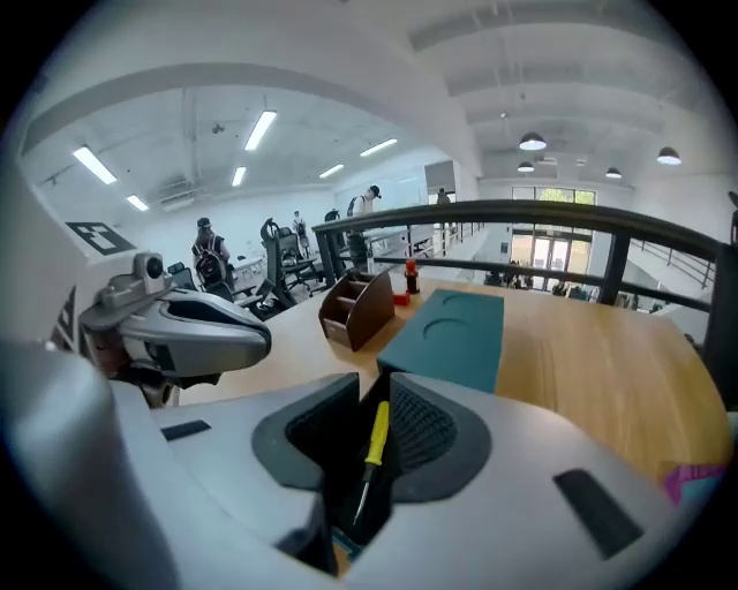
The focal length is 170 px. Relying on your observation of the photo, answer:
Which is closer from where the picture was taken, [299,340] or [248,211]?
[299,340]

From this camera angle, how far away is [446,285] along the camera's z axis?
22.13 inches

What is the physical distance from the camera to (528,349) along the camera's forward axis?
253 mm

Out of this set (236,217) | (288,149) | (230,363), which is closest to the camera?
(230,363)

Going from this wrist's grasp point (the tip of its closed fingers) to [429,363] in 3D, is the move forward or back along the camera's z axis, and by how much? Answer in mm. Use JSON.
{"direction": "forward", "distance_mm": 100}

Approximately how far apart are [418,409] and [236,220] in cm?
638.2

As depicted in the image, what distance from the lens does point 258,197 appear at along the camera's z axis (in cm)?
461.4

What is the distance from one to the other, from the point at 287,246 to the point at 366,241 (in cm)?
298.5

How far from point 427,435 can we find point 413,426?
12 millimetres

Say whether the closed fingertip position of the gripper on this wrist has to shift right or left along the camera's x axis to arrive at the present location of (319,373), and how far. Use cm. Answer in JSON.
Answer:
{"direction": "left", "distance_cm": 9.4}

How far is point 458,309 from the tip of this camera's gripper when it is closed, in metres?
0.254

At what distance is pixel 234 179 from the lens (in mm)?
3459

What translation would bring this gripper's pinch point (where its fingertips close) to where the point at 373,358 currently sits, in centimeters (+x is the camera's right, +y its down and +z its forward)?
(0.7, 8.4, 21.4)

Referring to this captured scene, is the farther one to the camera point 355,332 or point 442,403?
point 355,332

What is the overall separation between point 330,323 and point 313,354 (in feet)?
0.265

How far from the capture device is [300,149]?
3.745 meters

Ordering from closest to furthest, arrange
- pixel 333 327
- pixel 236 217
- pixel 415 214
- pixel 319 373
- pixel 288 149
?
pixel 319 373
pixel 333 327
pixel 415 214
pixel 288 149
pixel 236 217

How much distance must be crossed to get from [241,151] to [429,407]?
18.586 feet

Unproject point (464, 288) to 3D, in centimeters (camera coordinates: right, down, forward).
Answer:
(29.0, 0.0, 51.5)

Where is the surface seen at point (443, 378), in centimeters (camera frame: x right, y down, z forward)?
(8.2, 10.6, 18.1)

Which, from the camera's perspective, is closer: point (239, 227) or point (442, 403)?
point (442, 403)

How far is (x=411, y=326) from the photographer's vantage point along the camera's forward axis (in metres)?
0.281

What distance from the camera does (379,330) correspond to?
15.86 inches

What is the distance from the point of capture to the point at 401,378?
92 mm

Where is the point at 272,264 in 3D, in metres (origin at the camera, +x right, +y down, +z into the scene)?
(-0.789, -0.190, 1.241)

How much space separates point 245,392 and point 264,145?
534.5 cm

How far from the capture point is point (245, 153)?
10.382ft
